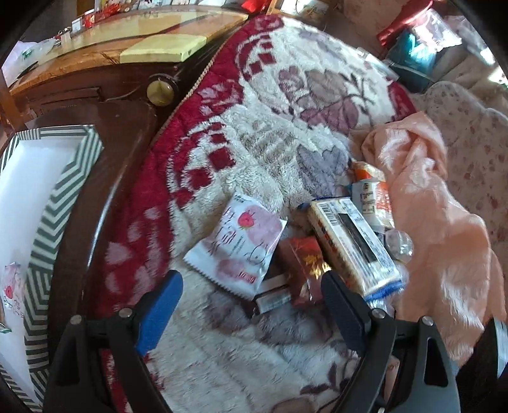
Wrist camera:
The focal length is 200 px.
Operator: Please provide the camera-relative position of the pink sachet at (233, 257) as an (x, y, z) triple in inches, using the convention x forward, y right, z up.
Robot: 5.8, -0.5, -1.2
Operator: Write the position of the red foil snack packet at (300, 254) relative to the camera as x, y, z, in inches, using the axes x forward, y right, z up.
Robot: 5.9, 1.5, -1.1
